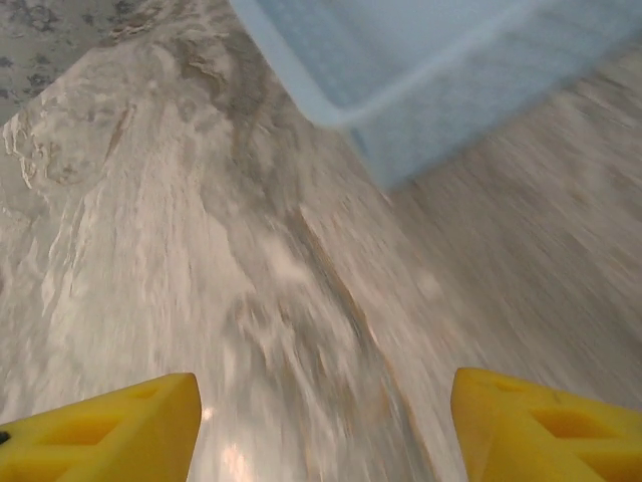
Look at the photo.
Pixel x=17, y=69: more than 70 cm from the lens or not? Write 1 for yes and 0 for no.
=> 0
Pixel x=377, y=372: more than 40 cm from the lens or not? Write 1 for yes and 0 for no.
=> 0
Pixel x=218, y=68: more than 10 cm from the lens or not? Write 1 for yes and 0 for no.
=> 1
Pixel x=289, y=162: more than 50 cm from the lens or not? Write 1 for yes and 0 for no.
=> 0
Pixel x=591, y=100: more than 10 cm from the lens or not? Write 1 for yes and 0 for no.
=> 1
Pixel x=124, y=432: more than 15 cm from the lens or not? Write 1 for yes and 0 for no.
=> 0
